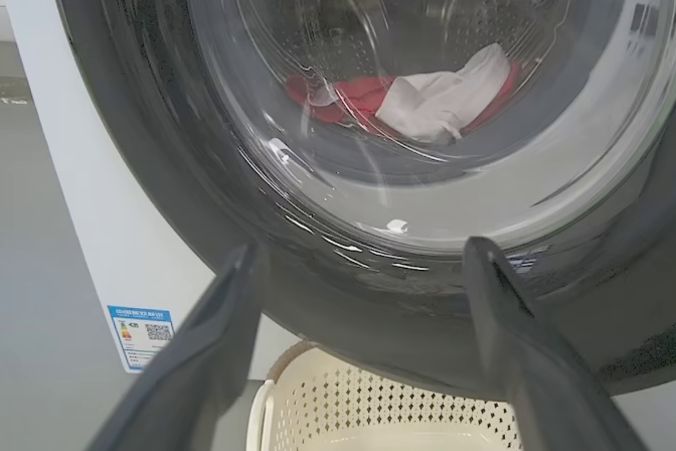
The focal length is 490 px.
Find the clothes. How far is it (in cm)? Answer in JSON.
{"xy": [423, 104], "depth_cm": 46.3}
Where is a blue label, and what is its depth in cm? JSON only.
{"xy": [142, 335], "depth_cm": 53.2}
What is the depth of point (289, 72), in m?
0.45
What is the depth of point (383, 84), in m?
0.46
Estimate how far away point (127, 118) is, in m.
0.36
